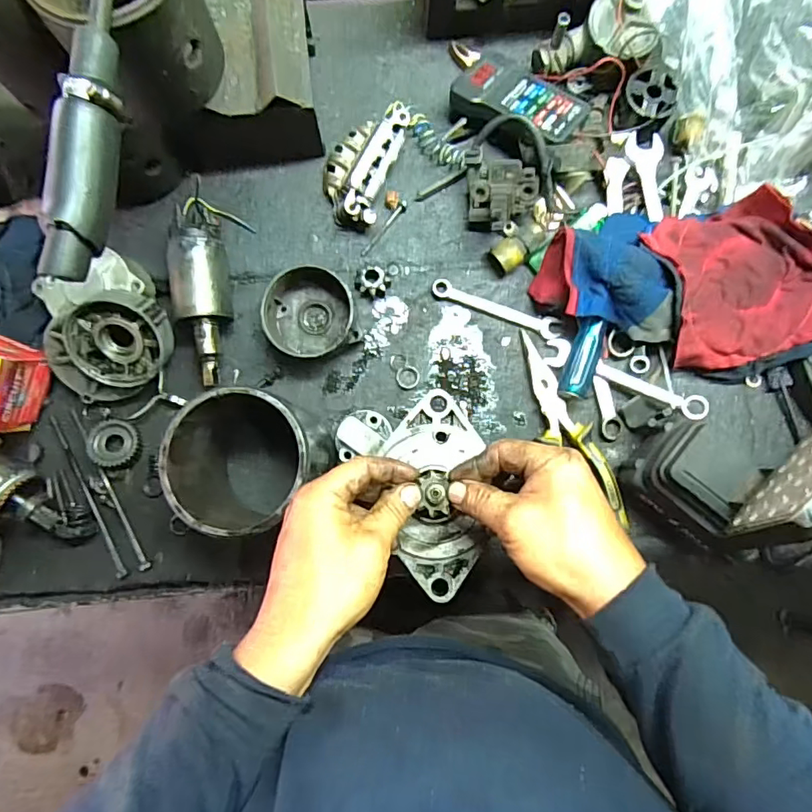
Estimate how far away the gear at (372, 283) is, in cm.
48.6
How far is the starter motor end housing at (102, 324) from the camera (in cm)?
45.8
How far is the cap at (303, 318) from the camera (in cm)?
46.9
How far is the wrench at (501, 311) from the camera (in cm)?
48.9
